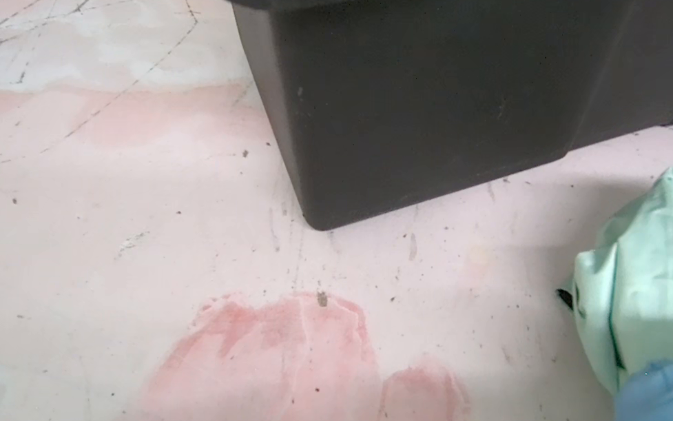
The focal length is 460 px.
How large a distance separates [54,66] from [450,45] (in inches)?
9.29

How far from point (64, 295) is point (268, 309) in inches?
3.06

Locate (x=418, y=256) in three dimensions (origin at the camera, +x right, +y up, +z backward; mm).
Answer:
(36, -19, -192)

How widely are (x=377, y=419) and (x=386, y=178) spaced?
8.4 cm

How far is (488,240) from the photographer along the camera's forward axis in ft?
0.64

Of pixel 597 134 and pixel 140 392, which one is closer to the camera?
pixel 140 392

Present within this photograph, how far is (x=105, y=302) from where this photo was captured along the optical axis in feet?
0.62

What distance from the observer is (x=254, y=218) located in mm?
210

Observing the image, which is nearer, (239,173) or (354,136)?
(354,136)

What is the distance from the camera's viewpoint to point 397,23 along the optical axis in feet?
0.42

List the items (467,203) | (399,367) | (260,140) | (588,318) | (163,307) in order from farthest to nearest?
(260,140) → (467,203) → (163,307) → (399,367) → (588,318)

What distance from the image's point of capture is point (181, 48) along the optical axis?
29.3 cm

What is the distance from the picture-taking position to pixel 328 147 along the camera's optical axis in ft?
0.53

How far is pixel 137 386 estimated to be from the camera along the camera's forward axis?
167 millimetres

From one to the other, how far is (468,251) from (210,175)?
0.403ft

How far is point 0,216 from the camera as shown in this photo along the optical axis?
219 mm

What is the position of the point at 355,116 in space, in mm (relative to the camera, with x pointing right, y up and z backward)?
(7, 28, -152)

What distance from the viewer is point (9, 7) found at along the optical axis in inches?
12.81

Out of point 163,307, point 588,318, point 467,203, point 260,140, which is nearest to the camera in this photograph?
point 588,318

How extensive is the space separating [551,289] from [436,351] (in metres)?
0.06

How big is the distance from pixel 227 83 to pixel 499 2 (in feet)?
0.57

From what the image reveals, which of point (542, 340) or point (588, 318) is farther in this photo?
point (542, 340)

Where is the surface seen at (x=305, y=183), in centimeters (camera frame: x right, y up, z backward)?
(-1.0, 0.9, -17.4)
